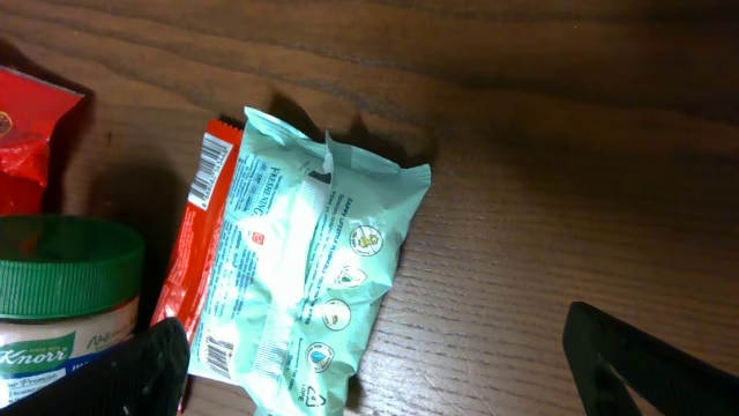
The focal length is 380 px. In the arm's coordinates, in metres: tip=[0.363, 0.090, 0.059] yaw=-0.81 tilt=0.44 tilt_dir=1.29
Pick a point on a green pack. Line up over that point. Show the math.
Green pack: pixel (325, 200)
Where the gripper would land: (404, 279)
Gap right in the image ≈ -0.026 m
Gap up in the image ≈ 0.035 m
Image right, in the arm's axes = (cos(yaw), sin(yaw)) = (cos(-0.81), sin(-0.81)) = (0.689, -0.724)
Image up, in the arm's axes = (-sin(yaw), cos(yaw)) = (0.724, 0.689)
Move = gap right · image right + gap up · image up = -0.026 · (0.689, -0.724) + 0.035 · (0.724, 0.689) = (0.007, 0.043) m
Goal = tip + move = (0.363, 0.090) + (0.007, 0.043) = (0.370, 0.133) m
Length of the move = √(0.007² + 0.043²) = 0.044 m
Already lined up (within 0.02 m)? 0.044 ≥ 0.02, so no
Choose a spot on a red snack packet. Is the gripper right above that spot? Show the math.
Red snack packet: pixel (37, 102)
Where the gripper would land: (404, 279)
Gap right in the image ≈ -0.185 m
Gap up in the image ≈ 0.082 m
Image right, in the arm's axes = (cos(yaw), sin(yaw)) = (cos(-0.81), sin(-0.81)) = (0.689, -0.724)
Image up, in the arm's axes = (-sin(yaw), cos(yaw)) = (0.724, 0.689)
Move = gap right · image right + gap up · image up = -0.185 · (0.689, -0.724) + 0.082 · (0.724, 0.689) = (-0.068, 0.190) m
Goal = tip + move = (0.363, 0.090) + (-0.068, 0.190) = (0.295, 0.280) m
Length of the move = √((-0.068)² + 0.190²) = 0.202 m
Lined up (within 0.02 m)? 0.202 ≥ 0.02, so no
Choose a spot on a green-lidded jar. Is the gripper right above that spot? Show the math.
Green-lidded jar: pixel (71, 255)
Where the gripper would land: (404, 279)
Gap right in the image ≈ -0.134 m
Gap up in the image ≈ 0.010 m
Image right, in the arm's axes = (cos(yaw), sin(yaw)) = (cos(-0.81), sin(-0.81)) = (0.689, -0.724)
Image up, in the arm's axes = (-sin(yaw), cos(yaw)) = (0.724, 0.689)
Move = gap right · image right + gap up · image up = -0.134 · (0.689, -0.724) + 0.010 · (0.724, 0.689) = (-0.085, 0.104) m
Goal = tip + move = (0.363, 0.090) + (-0.085, 0.104) = (0.278, 0.194) m
Length of the move = √((-0.085)² + 0.104²) = 0.134 m
Lined up (within 0.02 m)? 0.134 ≥ 0.02, so no
